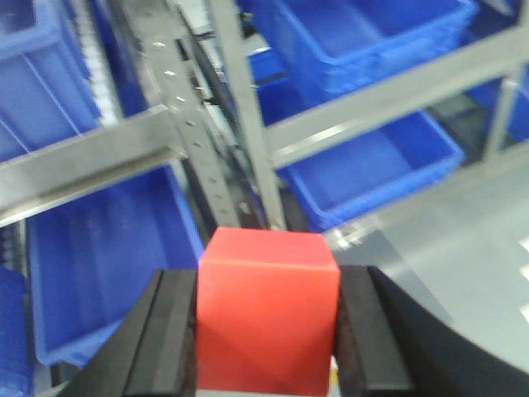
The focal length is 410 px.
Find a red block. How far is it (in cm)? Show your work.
Location: (267, 310)
Endpoints: (197, 307), (335, 316)
Size in the image = sqrt((335 - 197)^2 + (316 - 307)^2) = 138 px
Actual size ≈ 3.3 cm
Depth = focal length * actual size / size in the image = 410 * 3.3 / 138 = 9.8 cm
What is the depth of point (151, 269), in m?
1.025
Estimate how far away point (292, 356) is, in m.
0.103
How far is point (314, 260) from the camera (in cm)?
10.0
